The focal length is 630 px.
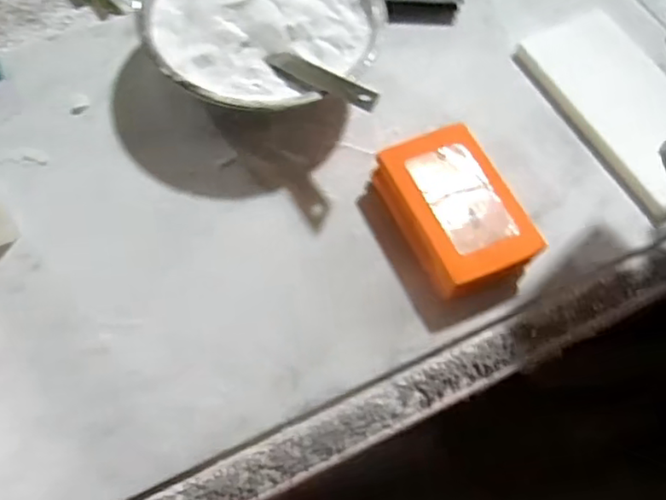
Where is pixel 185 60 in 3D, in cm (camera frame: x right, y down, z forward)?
(-8.8, -11.2, 37.0)

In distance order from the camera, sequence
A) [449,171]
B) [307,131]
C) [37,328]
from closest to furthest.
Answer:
1. [37,328]
2. [449,171]
3. [307,131]

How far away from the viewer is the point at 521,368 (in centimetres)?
37.9

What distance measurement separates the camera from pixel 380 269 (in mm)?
369

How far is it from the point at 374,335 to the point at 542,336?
4.06 inches

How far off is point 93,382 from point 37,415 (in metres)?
0.031

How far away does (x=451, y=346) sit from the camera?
36.1 centimetres

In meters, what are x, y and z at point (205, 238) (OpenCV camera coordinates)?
(-0.076, -0.007, 0.371)

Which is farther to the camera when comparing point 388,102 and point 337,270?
point 388,102

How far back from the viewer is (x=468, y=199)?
36.1 cm

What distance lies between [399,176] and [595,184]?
136 mm

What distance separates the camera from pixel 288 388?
0.337 m

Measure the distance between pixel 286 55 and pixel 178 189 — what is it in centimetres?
10.6

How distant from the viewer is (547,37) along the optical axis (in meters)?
0.466

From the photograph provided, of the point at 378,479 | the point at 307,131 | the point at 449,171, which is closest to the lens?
the point at 449,171

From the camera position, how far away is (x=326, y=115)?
1.361ft

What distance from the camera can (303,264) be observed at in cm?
36.9

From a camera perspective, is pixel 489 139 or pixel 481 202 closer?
pixel 481 202

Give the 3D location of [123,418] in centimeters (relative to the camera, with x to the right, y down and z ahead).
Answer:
(-10.9, 8.8, 32.2)

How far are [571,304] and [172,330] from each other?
233 millimetres

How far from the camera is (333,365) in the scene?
13.64 inches

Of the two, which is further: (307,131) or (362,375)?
(307,131)

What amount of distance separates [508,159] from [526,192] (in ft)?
0.081
